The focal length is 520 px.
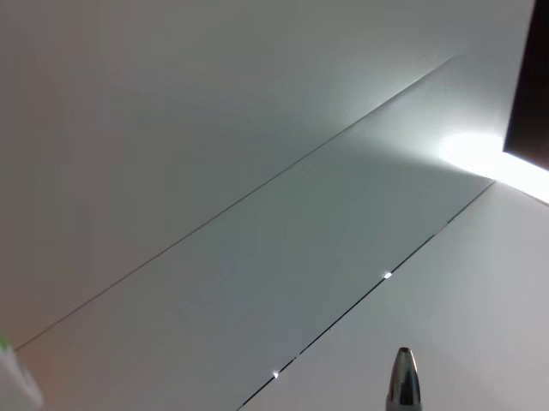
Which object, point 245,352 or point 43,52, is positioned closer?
point 43,52

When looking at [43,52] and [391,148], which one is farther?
[391,148]

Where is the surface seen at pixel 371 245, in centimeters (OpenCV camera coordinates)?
(17.8, 6.5, 90.3)

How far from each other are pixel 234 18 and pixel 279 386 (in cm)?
61.7

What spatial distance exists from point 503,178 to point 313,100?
72.9 centimetres

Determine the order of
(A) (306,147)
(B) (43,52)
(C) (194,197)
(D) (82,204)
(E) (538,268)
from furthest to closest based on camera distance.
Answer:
1. (E) (538,268)
2. (A) (306,147)
3. (C) (194,197)
4. (D) (82,204)
5. (B) (43,52)

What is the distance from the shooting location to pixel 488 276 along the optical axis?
983 mm

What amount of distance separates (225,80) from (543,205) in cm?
86.0

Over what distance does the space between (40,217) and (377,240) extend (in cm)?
60.1

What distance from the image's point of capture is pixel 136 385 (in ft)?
2.149

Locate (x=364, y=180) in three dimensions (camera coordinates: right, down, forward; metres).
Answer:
(0.145, -0.042, 0.788)

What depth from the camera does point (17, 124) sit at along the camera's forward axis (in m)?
0.397

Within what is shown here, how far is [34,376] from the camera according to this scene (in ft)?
1.751

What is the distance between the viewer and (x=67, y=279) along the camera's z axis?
50.2 cm

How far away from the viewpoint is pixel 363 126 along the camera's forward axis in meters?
0.715

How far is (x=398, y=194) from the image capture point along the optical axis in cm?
88.6

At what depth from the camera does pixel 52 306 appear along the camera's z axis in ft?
1.660

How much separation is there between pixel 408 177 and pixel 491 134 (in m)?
0.262

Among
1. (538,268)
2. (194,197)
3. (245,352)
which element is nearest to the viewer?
(194,197)

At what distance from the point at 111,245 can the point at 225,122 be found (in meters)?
0.168

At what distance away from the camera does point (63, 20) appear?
38.3 centimetres

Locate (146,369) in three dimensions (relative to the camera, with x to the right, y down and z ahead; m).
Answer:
(-0.152, 0.201, 0.653)

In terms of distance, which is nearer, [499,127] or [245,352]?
[245,352]
